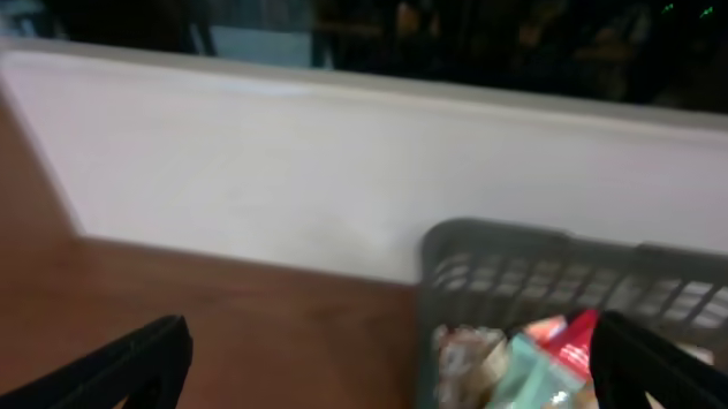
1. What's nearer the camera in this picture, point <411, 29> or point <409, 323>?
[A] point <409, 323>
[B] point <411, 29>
[B]
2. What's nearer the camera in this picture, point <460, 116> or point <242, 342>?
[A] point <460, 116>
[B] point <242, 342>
[A]
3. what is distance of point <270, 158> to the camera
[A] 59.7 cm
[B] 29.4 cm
[A]
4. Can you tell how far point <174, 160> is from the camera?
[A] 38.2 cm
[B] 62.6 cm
[B]
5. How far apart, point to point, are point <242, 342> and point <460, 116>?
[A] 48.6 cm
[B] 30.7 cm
[A]
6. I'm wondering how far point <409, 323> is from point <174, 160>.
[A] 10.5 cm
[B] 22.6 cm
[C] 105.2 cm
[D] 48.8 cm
[D]
